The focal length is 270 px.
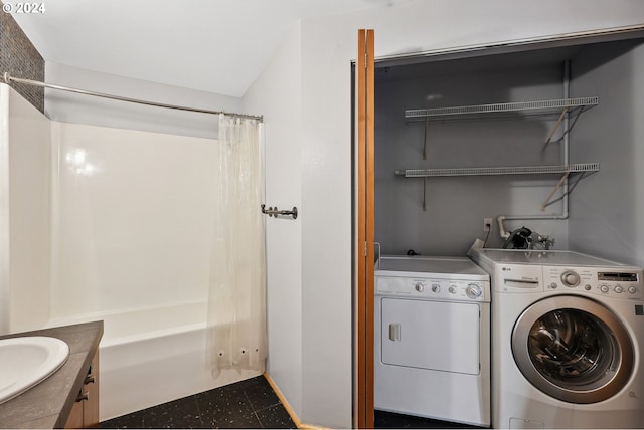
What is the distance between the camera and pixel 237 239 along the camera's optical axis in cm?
208

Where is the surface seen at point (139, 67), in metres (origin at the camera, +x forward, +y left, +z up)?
(2.10, 1.43, 1.15)

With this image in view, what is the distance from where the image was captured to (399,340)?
5.47ft

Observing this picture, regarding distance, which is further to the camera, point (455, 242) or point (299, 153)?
point (455, 242)

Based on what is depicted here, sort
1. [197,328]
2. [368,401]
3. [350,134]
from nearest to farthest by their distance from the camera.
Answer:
[368,401] < [350,134] < [197,328]

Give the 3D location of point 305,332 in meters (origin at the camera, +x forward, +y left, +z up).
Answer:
(1.57, 0.10, -0.68)

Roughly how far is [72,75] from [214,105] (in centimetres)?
103

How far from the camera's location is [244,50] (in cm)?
189

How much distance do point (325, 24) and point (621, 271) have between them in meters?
2.04

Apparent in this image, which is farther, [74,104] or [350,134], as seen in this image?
[74,104]

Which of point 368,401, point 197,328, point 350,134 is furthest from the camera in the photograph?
point 197,328

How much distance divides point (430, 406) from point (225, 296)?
154 centimetres

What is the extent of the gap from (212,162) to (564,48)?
9.65 feet

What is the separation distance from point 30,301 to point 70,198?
852mm

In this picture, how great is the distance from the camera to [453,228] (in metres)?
2.29

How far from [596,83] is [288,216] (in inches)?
87.9

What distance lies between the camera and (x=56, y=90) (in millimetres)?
2033

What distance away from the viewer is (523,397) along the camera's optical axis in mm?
1458

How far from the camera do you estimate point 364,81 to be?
107 centimetres

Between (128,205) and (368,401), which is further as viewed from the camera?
(128,205)

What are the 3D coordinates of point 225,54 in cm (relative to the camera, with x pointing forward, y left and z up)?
(193, 69, 115)

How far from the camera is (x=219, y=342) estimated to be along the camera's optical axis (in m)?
2.01

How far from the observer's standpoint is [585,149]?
1.93 metres
